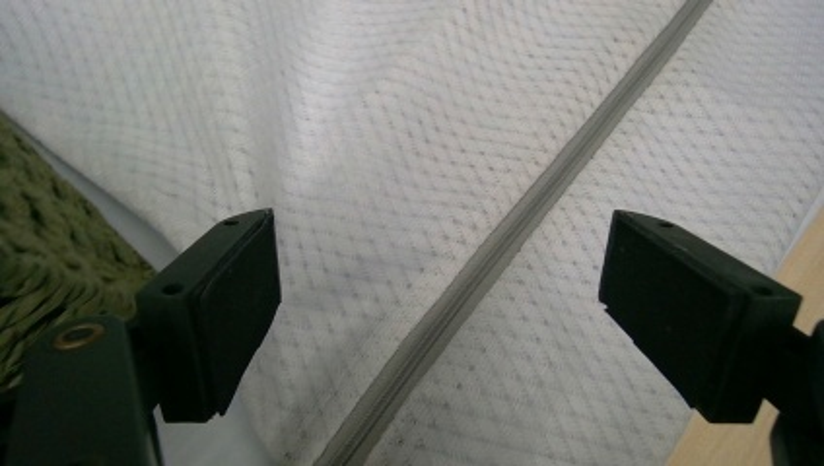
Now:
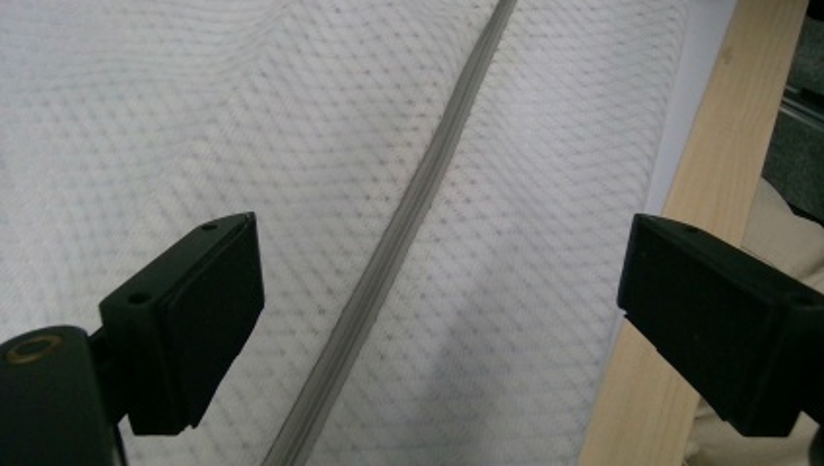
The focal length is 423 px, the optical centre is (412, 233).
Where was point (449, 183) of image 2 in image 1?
[663, 77]
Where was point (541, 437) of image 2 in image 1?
hidden
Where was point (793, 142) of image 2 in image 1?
out of view
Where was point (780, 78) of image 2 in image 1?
out of view
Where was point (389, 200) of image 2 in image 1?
[611, 78]
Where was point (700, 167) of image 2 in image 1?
out of view
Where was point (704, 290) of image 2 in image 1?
on the gripper
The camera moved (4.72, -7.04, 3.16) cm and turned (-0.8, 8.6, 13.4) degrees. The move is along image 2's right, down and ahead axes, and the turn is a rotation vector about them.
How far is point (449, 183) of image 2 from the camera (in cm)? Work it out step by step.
Match in image 1: (663, 77)
Lens distortion: small
Corrected for the turn = (663, 77) rotated by (0.8, -8.6, -13.4) degrees = (546, 37)
Parallax in y = 37 − 183 = -146 px
Pixels from centre = 37 − 233 = -196 px
Depth = (focal length × move down − pixels from centre × move ahead) / parallax = (423 × (-7.04) − (-196) × 3.16) / (-146) = (-2977.92 − (-619.36)) / (-146) = -2358.56 / (-146) = 16.2 cm
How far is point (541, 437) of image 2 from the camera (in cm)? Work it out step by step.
Match in image 1: hidden, so can't triangulate
Estimated depth ≈ 13.6 cm
